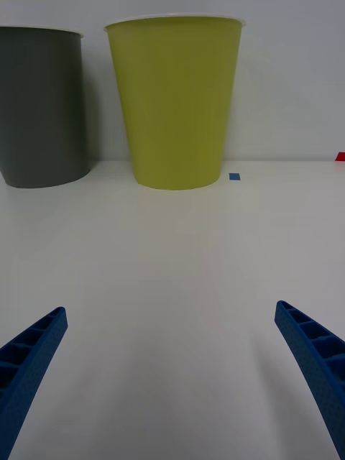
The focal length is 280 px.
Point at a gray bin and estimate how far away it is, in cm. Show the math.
Pixel: (42, 108)
Endpoints: (45, 29), (45, 187)
Size in the image = 187 - 29 = 158 px
Actual size ≈ 23.4 cm
Distance = focal length * actual size / size in the image = 280 * 23.4 / 158 = 41.5 cm
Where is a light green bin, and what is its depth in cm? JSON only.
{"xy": [175, 101], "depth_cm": 39.0}
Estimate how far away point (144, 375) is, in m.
0.182
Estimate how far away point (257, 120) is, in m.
0.564
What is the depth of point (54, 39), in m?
0.404
